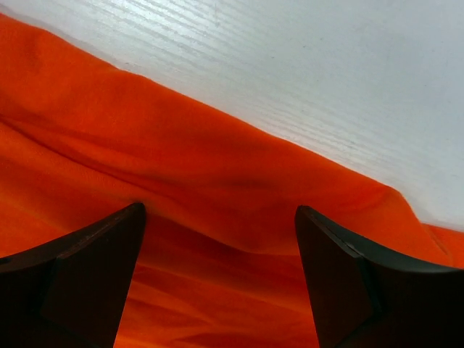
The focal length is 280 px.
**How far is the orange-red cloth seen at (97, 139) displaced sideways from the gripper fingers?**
Maybe 5.9 centimeters left.

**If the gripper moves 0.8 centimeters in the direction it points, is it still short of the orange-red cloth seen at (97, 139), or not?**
yep

